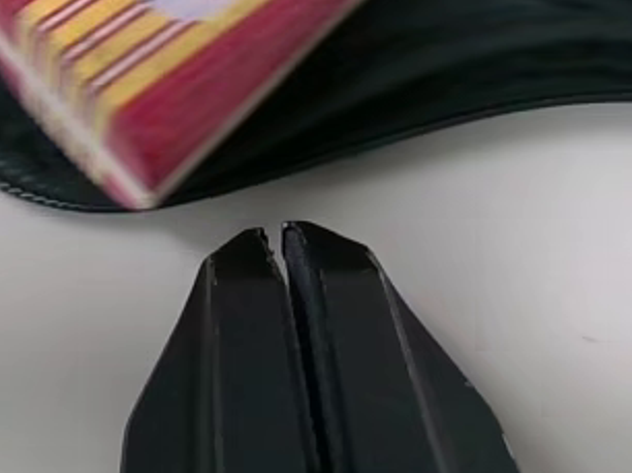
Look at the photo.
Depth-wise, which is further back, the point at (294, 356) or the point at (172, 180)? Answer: The point at (172, 180)
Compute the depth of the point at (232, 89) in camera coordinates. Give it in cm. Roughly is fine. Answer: 10 centimeters
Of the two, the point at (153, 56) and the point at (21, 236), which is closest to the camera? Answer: The point at (153, 56)
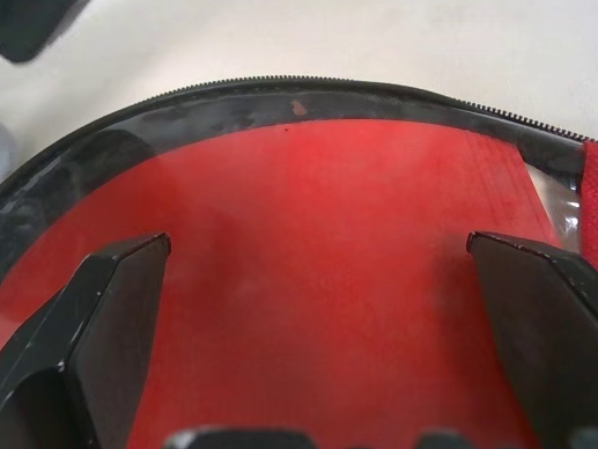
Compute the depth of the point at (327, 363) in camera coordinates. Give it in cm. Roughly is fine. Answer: 10 centimeters
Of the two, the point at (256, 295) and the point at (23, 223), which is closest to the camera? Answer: The point at (256, 295)
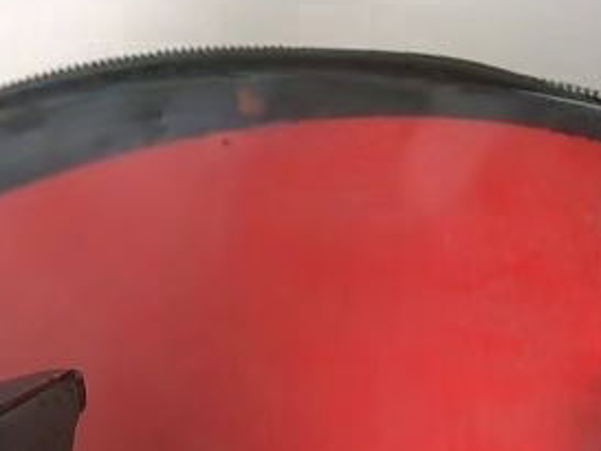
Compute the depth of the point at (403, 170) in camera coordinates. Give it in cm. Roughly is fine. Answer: 14 centimeters
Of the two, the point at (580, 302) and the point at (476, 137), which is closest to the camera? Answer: The point at (580, 302)
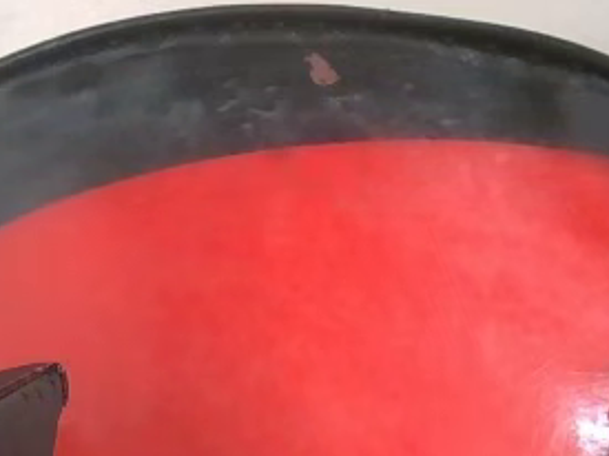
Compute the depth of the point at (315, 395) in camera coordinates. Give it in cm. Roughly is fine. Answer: 11 centimeters
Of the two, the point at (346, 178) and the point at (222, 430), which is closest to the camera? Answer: The point at (222, 430)
